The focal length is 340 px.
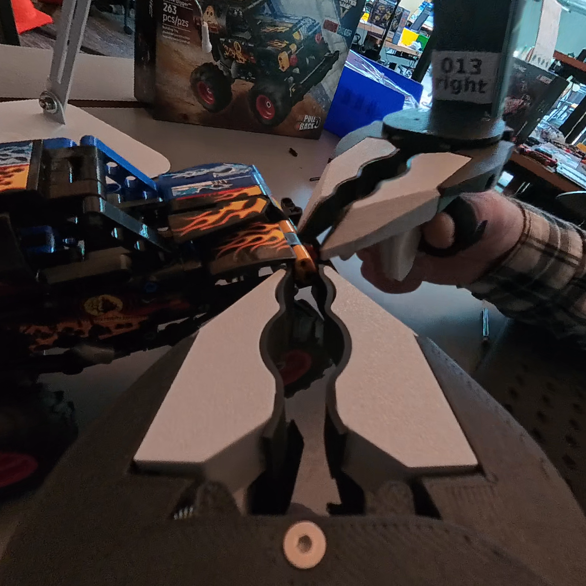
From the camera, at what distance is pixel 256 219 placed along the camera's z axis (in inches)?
5.25

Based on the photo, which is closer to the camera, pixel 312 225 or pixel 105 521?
pixel 105 521

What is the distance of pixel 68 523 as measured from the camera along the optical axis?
55 millimetres

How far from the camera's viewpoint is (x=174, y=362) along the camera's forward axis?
0.087 m

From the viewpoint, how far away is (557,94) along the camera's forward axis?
1329 mm

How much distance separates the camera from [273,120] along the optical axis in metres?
0.522

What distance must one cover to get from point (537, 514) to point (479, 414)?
0.020 metres

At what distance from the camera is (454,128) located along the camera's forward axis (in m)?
0.202

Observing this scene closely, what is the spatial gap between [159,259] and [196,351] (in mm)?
52

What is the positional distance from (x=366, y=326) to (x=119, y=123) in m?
0.436

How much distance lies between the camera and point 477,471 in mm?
60

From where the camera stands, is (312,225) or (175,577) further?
(312,225)

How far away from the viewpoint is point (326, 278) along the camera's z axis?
12.3 cm

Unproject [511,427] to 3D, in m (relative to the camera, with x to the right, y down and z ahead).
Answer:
(0.045, 0.028, 0.067)

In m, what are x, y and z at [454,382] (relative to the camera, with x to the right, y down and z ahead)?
(0.038, 0.021, 0.078)

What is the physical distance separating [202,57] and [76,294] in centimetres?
41.5

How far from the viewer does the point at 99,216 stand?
107mm

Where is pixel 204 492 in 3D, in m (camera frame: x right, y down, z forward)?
(-0.015, 0.034, 0.058)

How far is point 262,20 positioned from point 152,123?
7.11 inches

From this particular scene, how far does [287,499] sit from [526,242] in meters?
0.244
